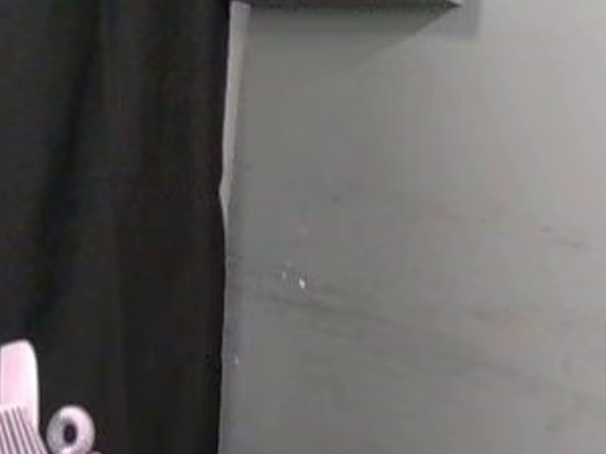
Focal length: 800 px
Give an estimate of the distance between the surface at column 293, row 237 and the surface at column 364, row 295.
11 cm
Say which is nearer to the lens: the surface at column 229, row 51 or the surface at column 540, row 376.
The surface at column 540, row 376
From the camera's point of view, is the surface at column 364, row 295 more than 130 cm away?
Nope
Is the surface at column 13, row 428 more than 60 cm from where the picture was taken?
Nope
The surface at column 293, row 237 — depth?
90 cm
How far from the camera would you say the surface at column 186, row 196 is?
92 cm
